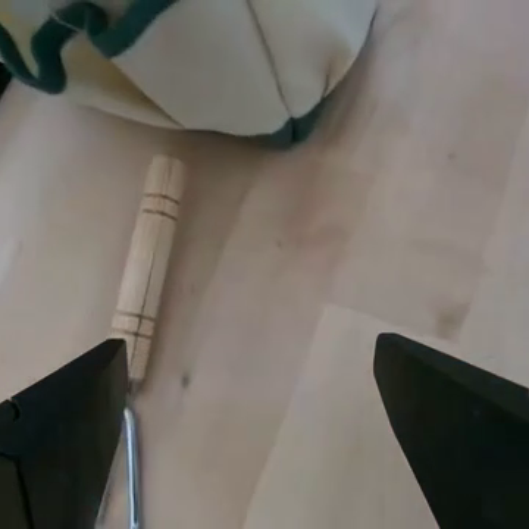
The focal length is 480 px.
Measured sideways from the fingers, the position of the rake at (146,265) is 34 millimeters left.
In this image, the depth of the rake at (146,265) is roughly 195 millimeters.
